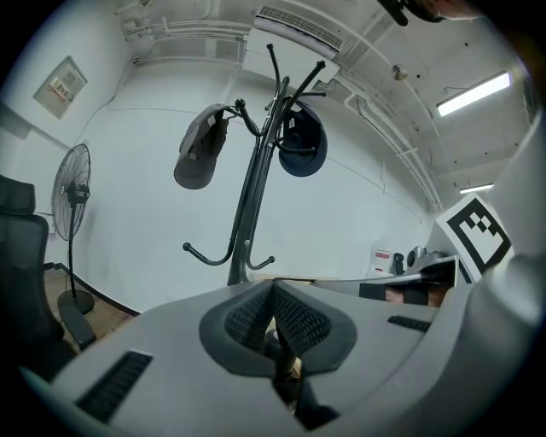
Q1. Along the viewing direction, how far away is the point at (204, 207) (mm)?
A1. 1045 mm.

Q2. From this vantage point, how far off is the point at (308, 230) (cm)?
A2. 134.9 cm.

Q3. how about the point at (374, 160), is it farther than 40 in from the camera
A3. Yes.

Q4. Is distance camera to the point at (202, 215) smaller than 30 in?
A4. No.

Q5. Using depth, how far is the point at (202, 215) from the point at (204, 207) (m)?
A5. 0.069 m.

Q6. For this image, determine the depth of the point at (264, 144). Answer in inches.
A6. 12.4 in.

